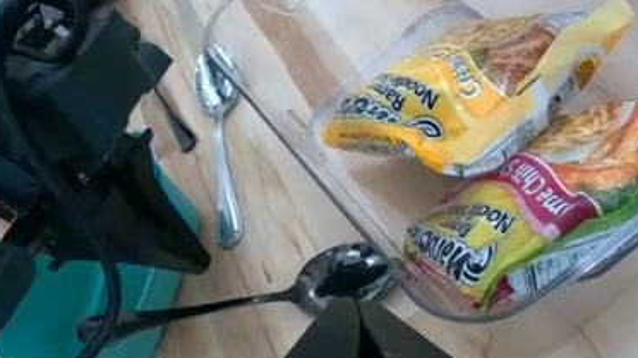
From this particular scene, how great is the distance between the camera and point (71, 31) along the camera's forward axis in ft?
0.706

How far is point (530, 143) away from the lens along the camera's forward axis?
25.8cm

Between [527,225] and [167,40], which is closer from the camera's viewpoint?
[527,225]

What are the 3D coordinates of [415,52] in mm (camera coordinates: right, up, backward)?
(53, 70, -317)

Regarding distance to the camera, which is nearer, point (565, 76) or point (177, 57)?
point (565, 76)

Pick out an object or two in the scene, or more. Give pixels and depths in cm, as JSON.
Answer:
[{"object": "dark-handled spoon", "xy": [270, 295], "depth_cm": 35.0}]

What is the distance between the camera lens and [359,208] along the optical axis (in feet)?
1.165

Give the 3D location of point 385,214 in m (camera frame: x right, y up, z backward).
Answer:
(0.040, -0.023, -0.344)

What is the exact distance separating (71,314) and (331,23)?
0.986 feet

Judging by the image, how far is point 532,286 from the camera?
18.5cm

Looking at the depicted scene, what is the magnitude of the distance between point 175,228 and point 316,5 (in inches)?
10.15

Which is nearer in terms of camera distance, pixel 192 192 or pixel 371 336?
pixel 371 336

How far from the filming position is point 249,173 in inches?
16.25

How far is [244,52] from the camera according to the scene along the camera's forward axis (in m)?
0.486

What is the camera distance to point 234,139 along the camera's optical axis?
438 mm

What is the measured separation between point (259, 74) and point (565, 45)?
0.869 feet

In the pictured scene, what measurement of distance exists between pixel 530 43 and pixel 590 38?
0.025m

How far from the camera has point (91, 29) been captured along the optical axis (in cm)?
22.4
